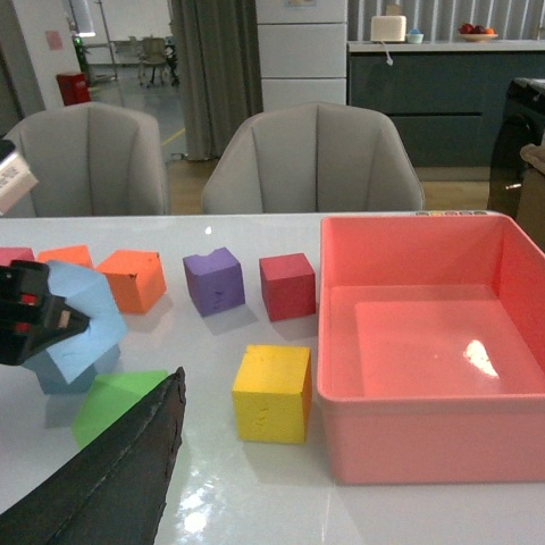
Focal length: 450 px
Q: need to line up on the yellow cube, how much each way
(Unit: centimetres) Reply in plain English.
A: 4.6 cm left and 19.9 cm down should do it.
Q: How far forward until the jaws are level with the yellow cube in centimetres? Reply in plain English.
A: Around 20.9 cm to go.
